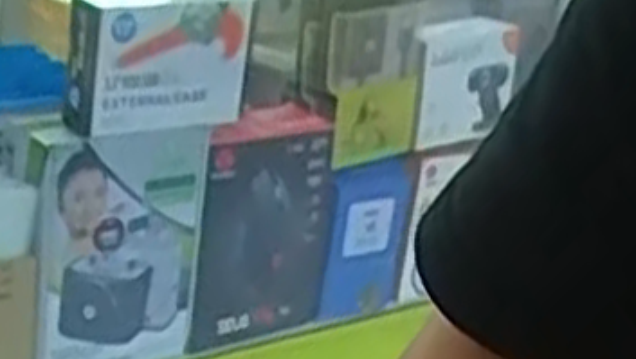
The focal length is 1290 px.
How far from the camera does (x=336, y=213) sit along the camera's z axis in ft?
3.944

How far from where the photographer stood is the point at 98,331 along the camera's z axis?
104.7 cm

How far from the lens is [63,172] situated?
983 mm

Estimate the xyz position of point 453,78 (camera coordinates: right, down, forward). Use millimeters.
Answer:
(130, -97, 1279)

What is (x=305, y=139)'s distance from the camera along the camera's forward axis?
116.3 centimetres

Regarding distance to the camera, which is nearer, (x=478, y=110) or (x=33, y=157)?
(x=33, y=157)

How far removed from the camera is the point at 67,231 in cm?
99.8

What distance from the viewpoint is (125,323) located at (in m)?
1.063

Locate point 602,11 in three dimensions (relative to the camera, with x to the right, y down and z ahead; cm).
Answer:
(7.2, -4.2, 33.9)

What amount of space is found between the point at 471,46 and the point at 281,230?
0.937 ft

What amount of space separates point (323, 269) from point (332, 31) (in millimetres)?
219

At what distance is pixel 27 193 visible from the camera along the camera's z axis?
973 mm

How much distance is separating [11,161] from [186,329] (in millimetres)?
220

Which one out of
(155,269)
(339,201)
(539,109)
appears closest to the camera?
(539,109)

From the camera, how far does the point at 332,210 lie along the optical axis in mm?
1198

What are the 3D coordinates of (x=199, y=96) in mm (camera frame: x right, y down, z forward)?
(-98, -69, 1069)

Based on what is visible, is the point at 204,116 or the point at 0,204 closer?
the point at 0,204

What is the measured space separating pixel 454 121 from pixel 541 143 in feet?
3.055

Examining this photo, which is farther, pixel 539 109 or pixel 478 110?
pixel 478 110

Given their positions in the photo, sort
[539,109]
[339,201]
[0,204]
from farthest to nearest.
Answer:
[339,201]
[0,204]
[539,109]

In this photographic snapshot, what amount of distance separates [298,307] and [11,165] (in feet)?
1.068

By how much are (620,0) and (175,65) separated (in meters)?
0.737

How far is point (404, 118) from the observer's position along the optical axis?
1246mm
